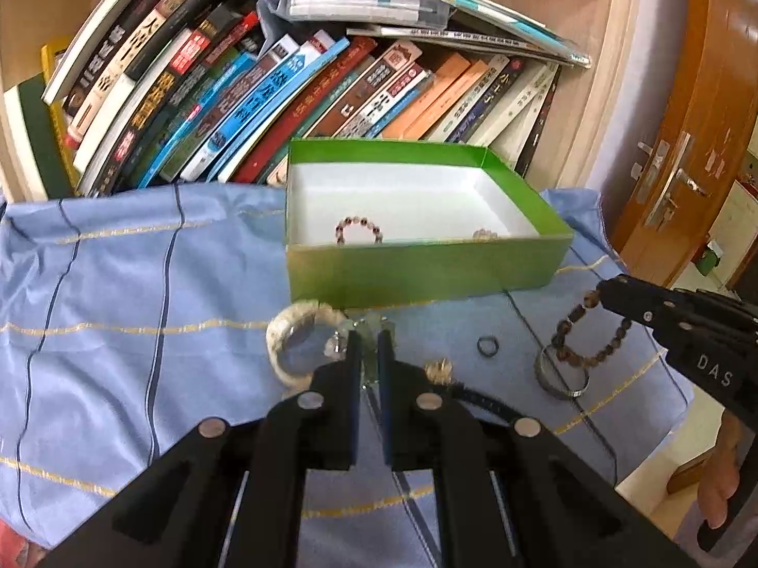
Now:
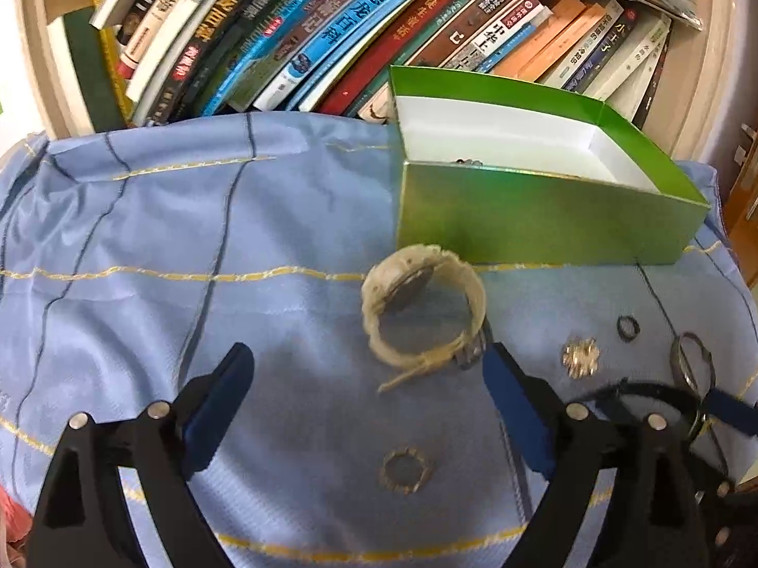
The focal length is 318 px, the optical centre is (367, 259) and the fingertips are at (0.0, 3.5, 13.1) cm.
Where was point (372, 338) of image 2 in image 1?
[275, 368]
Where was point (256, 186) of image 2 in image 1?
[185, 251]
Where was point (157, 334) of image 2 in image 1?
[125, 376]
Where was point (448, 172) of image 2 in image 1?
[323, 252]
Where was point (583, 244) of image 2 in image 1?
[452, 282]
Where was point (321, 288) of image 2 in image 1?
[240, 335]
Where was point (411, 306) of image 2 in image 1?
[305, 341]
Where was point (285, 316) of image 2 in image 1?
[216, 356]
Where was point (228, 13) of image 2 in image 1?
[157, 105]
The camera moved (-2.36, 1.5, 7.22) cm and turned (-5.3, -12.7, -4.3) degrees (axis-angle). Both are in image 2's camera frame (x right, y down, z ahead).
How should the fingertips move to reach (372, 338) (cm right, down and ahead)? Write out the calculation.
In image 1: (275, 368)
Lens distortion: too large to triangulate
Estimated depth: about 14.3 cm
Right of the camera = (x - centre x) * depth / focal length = (372 - 367) * 14.3 / 318 = 0.2 cm
Down from the camera = (y - centre y) * depth / focal length = (338 - 259) * 14.3 / 318 = 3.6 cm
From the fingertips = (right, down, depth) - fingertips = (0.2, 3.6, 14.3) - (0.0, 3.5, 13.1) = (0.2, 0.1, 1.2) cm
If I closed now, would that point be between the fingertips? maybe
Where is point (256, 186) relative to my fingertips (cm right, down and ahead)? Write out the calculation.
In image 1: (185, 251)
Lens distortion: too large to triangulate
Estimated depth: about 24.8 cm
Right of the camera: about -9.2 cm
Down from the camera: about -6.1 cm
From the fingertips = (right, down, depth) - fingertips = (-9.2, -6.1, 24.8) - (0.0, 3.5, 13.1) = (-9.2, -9.6, 11.7) cm
If I closed now, would that point be between the fingertips? no
